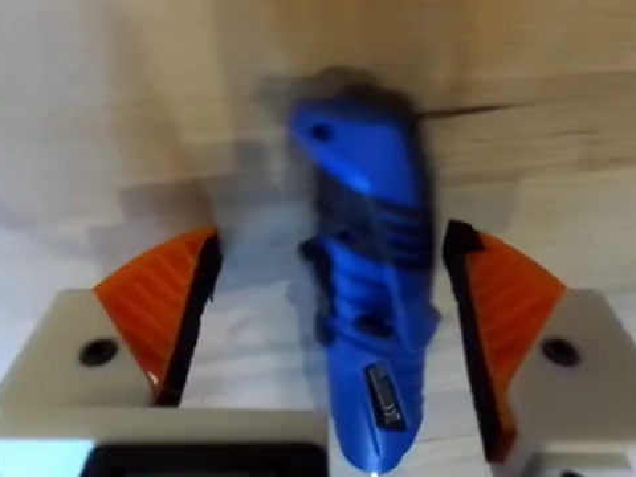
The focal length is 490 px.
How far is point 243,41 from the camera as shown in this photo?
174 mm

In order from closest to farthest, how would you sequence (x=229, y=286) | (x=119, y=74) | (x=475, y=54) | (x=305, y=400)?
1. (x=119, y=74)
2. (x=475, y=54)
3. (x=229, y=286)
4. (x=305, y=400)

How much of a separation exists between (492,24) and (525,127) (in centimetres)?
5.2

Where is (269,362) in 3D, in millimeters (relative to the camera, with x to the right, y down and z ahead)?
(-26, 66, 259)

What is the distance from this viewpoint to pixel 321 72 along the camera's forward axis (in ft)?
0.61

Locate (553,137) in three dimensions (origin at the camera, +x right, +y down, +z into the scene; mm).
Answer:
(111, -48, 229)

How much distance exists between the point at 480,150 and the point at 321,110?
80mm

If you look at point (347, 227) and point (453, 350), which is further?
point (453, 350)

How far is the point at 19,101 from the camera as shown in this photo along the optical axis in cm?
16.6

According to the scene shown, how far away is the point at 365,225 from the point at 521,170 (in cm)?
8.9

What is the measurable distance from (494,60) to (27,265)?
211mm

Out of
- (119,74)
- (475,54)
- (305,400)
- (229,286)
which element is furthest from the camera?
(305,400)

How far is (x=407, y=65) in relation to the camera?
0.19m

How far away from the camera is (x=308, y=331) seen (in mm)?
255

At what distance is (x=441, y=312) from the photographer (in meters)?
0.27

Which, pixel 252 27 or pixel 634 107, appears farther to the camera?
pixel 634 107

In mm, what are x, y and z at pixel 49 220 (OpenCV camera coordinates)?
(-105, -7, 190)

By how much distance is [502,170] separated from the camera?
0.23 metres

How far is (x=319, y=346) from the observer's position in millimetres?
262

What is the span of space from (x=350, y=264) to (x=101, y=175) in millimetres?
106

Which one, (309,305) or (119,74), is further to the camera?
(309,305)

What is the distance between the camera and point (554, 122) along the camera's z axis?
0.22m
